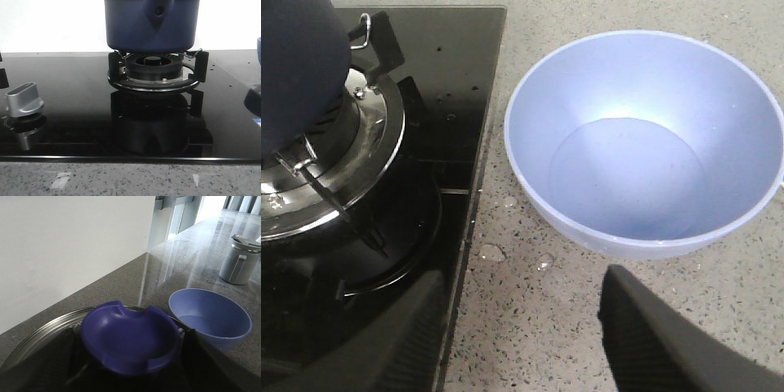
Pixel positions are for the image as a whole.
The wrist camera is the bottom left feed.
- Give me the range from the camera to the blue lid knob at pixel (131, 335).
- about 132mm
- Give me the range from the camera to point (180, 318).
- about 428mm
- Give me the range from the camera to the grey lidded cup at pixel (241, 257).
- about 572mm
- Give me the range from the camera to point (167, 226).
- about 1643mm
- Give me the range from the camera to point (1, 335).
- about 344mm
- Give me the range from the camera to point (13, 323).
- about 359mm
